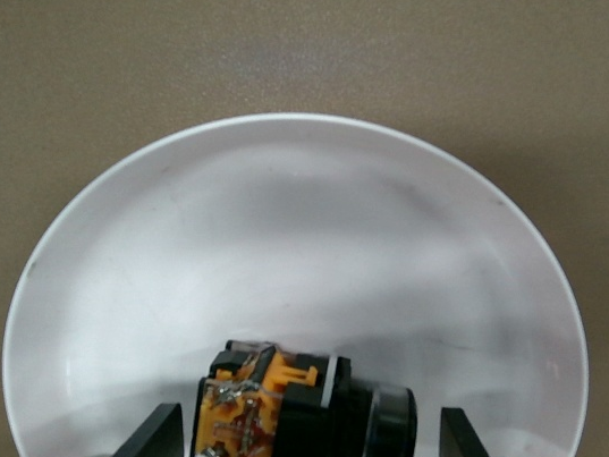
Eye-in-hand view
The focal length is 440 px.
Quick one: in the hand's frame, is the white dish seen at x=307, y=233 up or down from the tool line, and how far?
Answer: Up: 3 inches
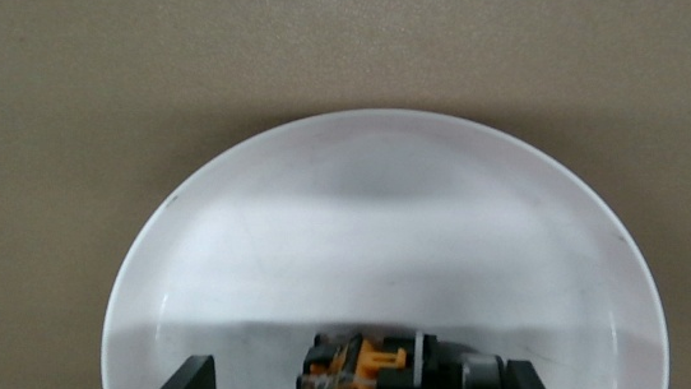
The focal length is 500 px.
Quick one: in the hand's frame, is the white dish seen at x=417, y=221 up or down from the tool line, and how far?
Answer: Up: 2 inches
